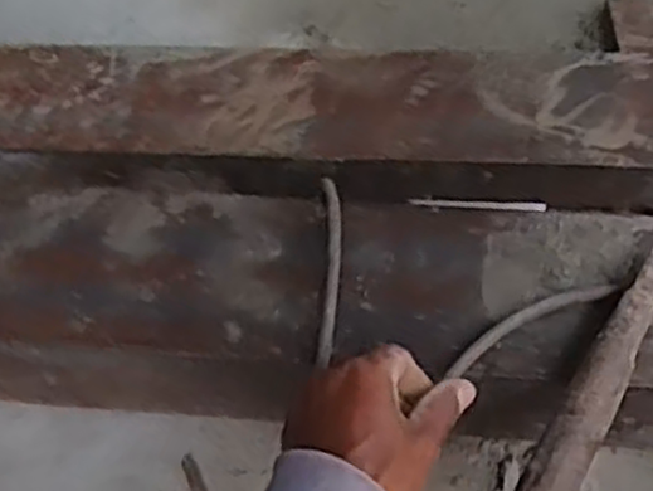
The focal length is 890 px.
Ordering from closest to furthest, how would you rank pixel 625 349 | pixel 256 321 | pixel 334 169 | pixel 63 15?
pixel 625 349 < pixel 256 321 < pixel 334 169 < pixel 63 15

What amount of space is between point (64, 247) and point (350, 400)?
0.25m

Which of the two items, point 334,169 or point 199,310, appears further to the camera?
point 334,169

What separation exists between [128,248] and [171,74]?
206 mm

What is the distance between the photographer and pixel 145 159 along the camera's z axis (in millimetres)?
713

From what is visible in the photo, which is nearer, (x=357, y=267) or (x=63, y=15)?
(x=357, y=267)

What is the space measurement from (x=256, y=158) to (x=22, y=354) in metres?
0.23

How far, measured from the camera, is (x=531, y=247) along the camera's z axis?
56.6 cm

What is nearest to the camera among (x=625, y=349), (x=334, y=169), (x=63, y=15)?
(x=625, y=349)

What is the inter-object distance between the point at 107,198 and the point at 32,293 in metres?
0.08

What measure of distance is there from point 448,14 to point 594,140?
0.28m

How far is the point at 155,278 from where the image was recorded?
584 mm

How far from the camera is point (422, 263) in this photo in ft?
1.87

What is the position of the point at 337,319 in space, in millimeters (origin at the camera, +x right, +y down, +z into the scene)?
(7, 45, 549)

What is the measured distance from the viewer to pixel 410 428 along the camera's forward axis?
451 mm

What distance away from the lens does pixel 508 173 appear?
67.5 cm

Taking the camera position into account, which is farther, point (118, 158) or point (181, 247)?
point (118, 158)

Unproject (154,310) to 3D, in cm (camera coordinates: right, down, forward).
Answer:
(-10.9, 4.1, 57.3)

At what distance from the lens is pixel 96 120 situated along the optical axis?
28.58 inches

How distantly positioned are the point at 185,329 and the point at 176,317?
10 mm

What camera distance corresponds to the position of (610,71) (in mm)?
713

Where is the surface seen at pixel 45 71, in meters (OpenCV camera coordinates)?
(-0.238, -0.148, 0.756)

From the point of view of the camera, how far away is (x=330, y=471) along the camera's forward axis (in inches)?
16.76
